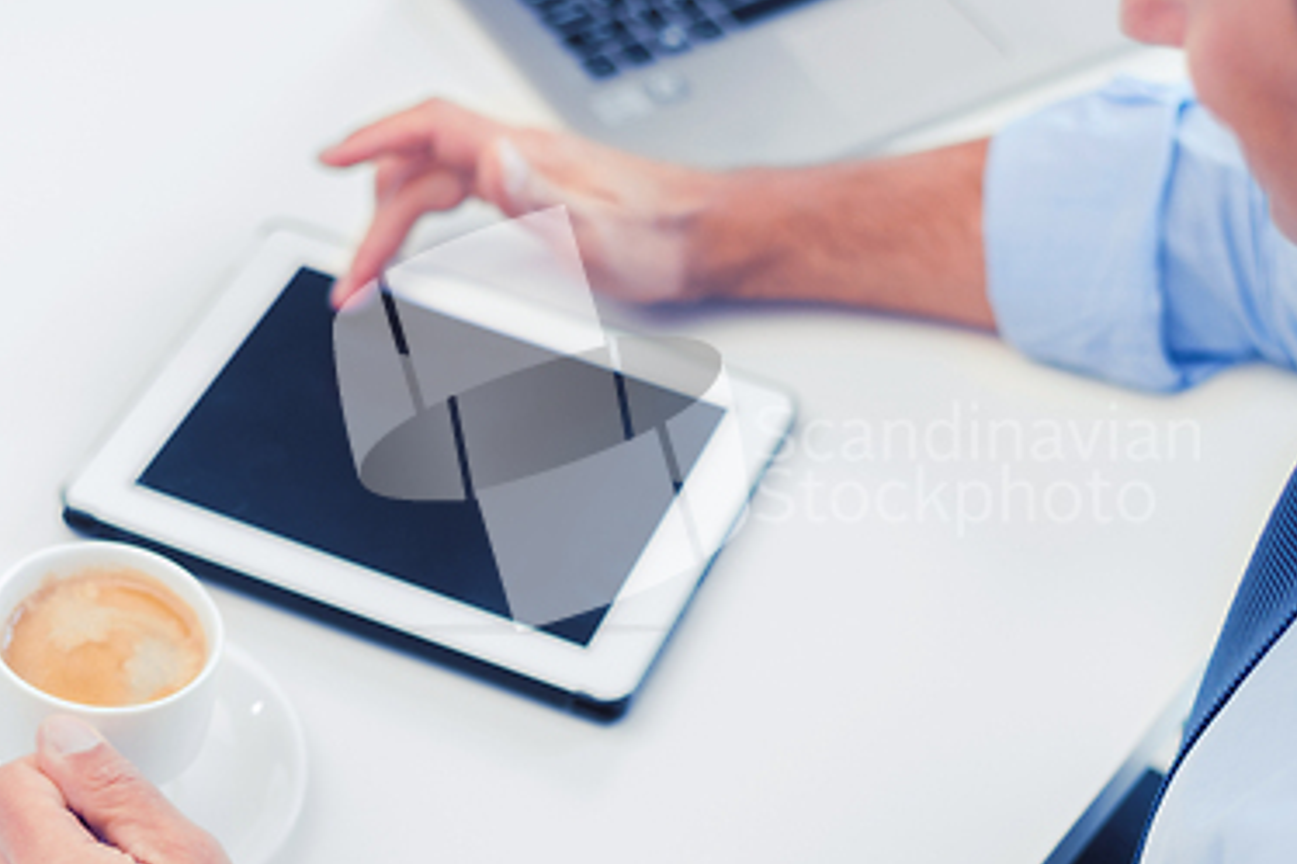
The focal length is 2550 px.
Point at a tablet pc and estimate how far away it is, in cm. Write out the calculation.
Location: (466, 525)
Opposite edges: (119, 421), (743, 511)
Size in the image = sqrt((743 - 119)^2 + (511 - 421)^2) = 630 px
True size: about 25.1 cm
Distance = focal length * true size / size in the image = 2550 * 25.1 / 630 = 101.6 cm
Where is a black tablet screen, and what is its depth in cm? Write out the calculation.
Location: (320, 484)
Opposite edges: (189, 421), (646, 539)
Size in the image = sqrt((646 - 189)^2 + (539 - 421)^2) = 472 px
True size: about 18.6 cm
Distance = focal length * true size / size in the image = 2550 * 18.6 / 472 = 100.5 cm
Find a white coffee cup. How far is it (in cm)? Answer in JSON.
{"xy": [119, 723], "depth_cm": 87.5}
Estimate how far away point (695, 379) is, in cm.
106.8
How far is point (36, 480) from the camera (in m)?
1.01
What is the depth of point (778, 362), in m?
1.10
